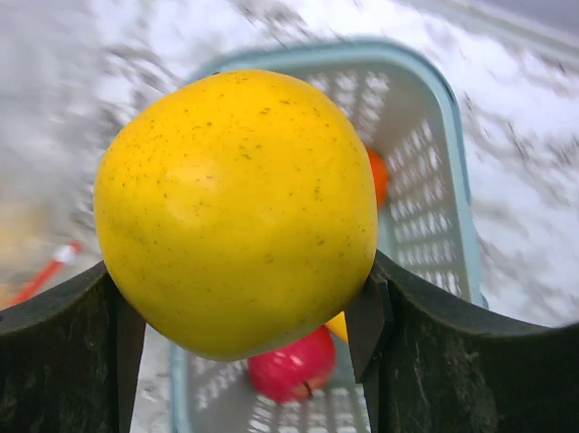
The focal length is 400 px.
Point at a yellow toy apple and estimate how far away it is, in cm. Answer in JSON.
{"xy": [235, 211], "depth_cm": 8.2}
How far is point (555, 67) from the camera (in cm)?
43.3
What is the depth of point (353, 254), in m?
0.10
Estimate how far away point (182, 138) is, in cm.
8.5
